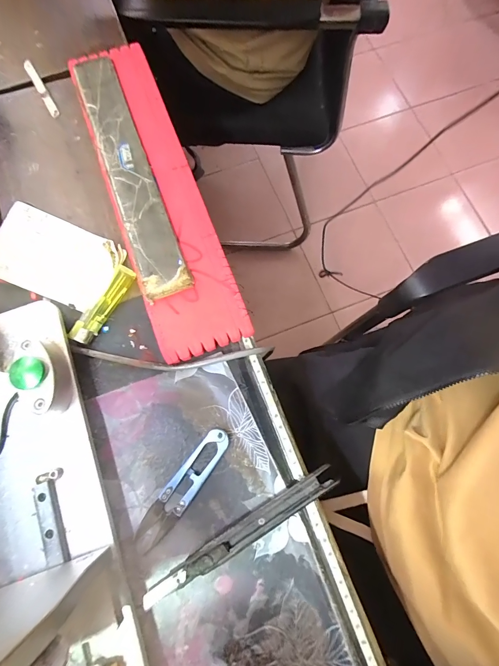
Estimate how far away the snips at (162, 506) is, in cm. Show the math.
Opposite edges: (223, 430), (137, 551)
Real size parallel to the image plane ≈ 11.7 cm
Apparent size = √((223 - 137)² + (551 - 430)²) = 148 px
Focal length ≈ 320 px
Distance = focal length × real size / apparent size = 320 × 11.7 / 148 = 25.3 cm
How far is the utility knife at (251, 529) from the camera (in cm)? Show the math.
Opposite edges: (142, 607), (330, 479)
Real size parallel to the image plane ≈ 17.2 cm
Apparent size = √((330 - 142)² + (607 - 479)²) = 227 px
Distance = focal length × real size / apparent size = 320 × 17.2 / 227 = 24.2 cm
